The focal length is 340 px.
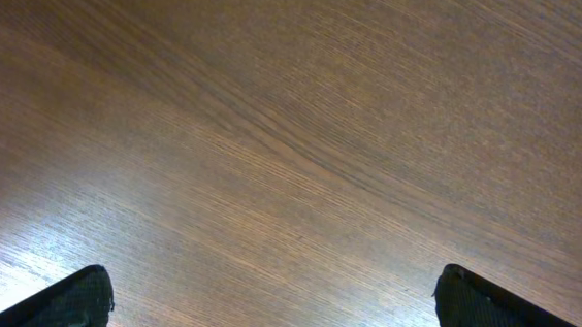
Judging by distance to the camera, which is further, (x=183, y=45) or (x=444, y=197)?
(x=444, y=197)

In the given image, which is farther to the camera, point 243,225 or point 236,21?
point 243,225

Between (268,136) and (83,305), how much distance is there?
211mm

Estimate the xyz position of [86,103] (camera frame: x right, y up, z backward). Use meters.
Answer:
(-0.173, 0.050, -0.274)

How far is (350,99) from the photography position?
0.28 meters

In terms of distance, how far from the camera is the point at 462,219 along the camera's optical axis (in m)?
0.29

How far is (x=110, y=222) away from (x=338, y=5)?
0.27 m

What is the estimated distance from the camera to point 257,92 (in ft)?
0.90

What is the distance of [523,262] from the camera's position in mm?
300

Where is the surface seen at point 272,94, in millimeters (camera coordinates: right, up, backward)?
(-15, 57, -275)

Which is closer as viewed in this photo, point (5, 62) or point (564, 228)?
point (5, 62)

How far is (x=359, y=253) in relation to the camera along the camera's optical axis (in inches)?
11.69

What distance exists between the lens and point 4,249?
293 mm

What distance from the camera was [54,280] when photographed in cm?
29.8

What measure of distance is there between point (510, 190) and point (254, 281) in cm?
23.5

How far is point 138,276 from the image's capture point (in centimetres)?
29.8

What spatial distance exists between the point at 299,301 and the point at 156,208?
153 mm

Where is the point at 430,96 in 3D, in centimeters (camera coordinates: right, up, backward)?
(11.4, 5.5, -27.7)

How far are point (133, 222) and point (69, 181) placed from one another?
0.07 m

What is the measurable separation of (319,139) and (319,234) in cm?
8.3

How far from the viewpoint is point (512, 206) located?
29.2cm
